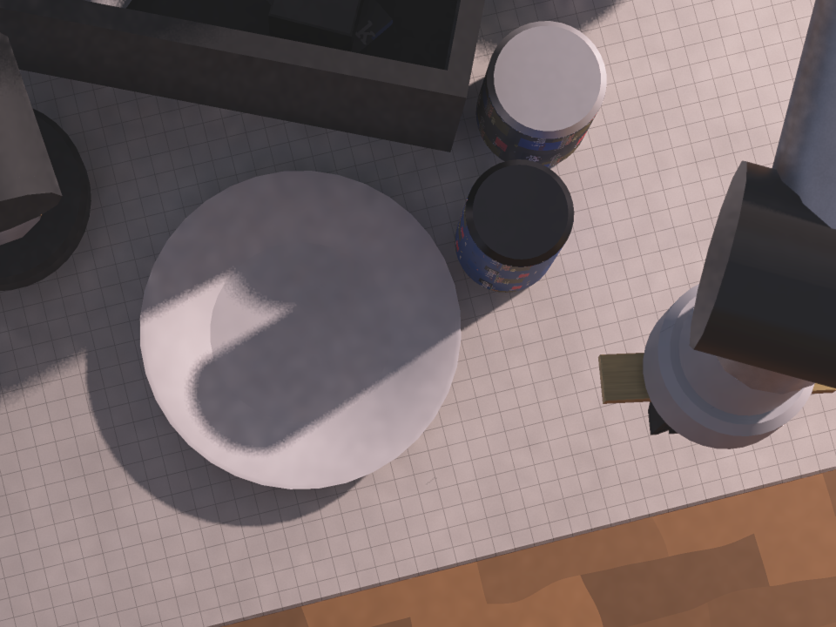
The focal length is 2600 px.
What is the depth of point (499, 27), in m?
1.711
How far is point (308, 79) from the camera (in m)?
1.561
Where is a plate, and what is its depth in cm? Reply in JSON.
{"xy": [300, 329], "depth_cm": 167.6}
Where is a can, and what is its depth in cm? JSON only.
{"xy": [513, 225], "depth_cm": 157.1}
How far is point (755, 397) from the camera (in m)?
1.147
